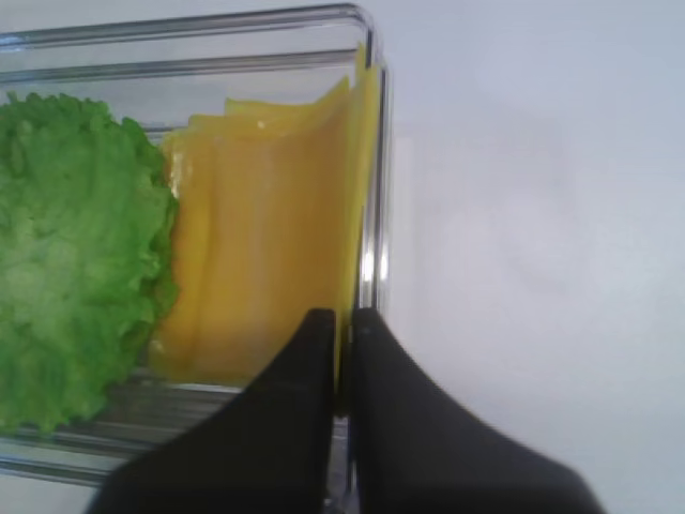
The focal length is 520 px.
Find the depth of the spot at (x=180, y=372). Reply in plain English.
Roughly 17.4 cm.
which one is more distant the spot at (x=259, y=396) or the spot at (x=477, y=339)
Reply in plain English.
The spot at (x=477, y=339) is deeper.
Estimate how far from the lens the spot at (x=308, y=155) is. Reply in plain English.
The depth is 17.7 cm.
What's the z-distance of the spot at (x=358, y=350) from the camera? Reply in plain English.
About 9.7 cm.
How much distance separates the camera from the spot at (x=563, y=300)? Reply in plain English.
Close to 18.3 cm.
